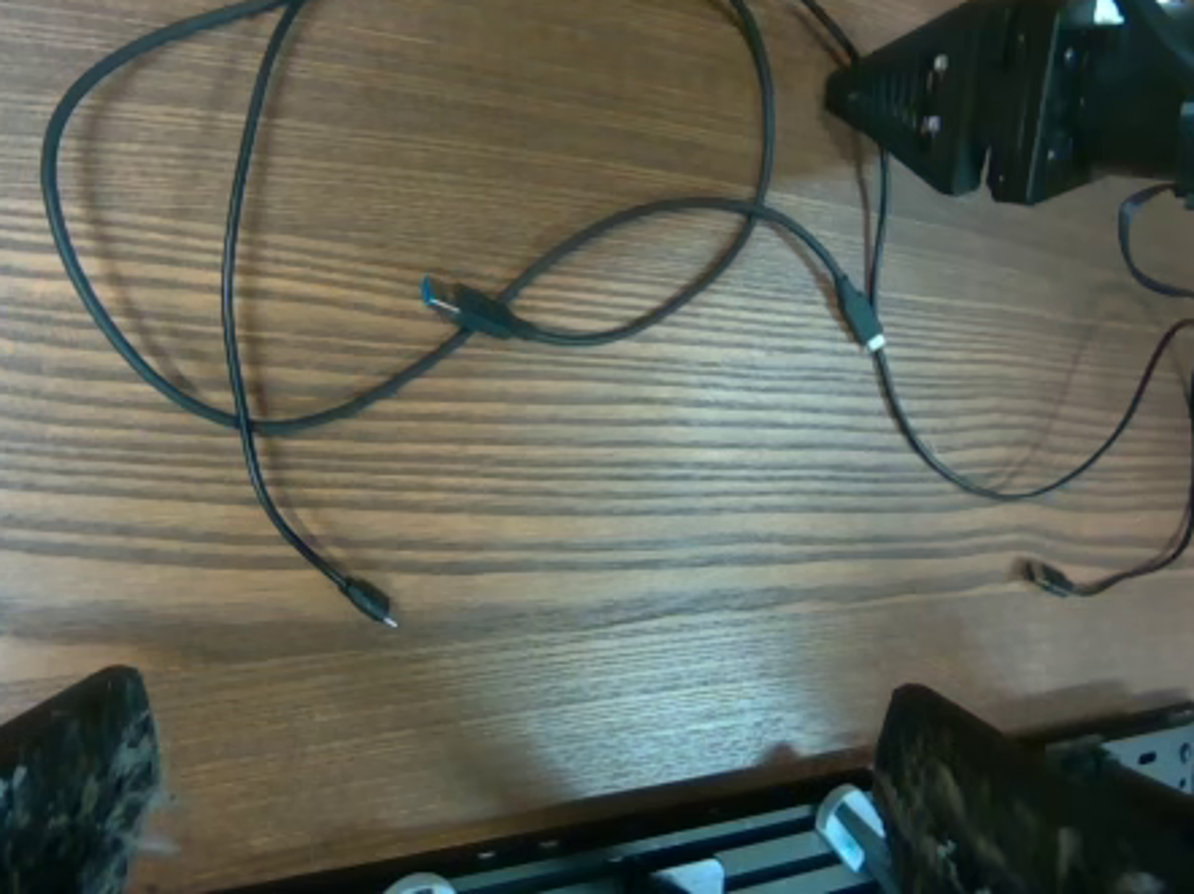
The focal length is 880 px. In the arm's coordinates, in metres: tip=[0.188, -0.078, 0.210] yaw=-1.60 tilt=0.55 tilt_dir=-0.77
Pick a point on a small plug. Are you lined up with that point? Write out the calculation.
Small plug: pixel (476, 311)
Going straight down, the gripper lands at: (272, 470)
Gap right in the image ≈ 0.074 m
Gap up in the image ≈ 0.057 m
Image right, in the arm's axes = (cos(yaw), sin(yaw)) = (cos(-1.60), sin(-1.60)) = (-0.029, -1.000)
Image up, in the arm's axes = (-sin(yaw), cos(yaw)) = (1.000, -0.029)
Move = gap right × image right + gap up × image up = 0.074 × (-0.029, -1.000) + 0.057 × (1.000, -0.029) = (0.055, -0.076) m
Goal = tip + move = (0.188, -0.078) + (0.055, -0.076) = (0.243, -0.154) m
Distance to move = √(0.055² + (-0.076)²) = 0.094 m
Lined up (within 0.02 m)? 0.094 ≥ 0.02, so no
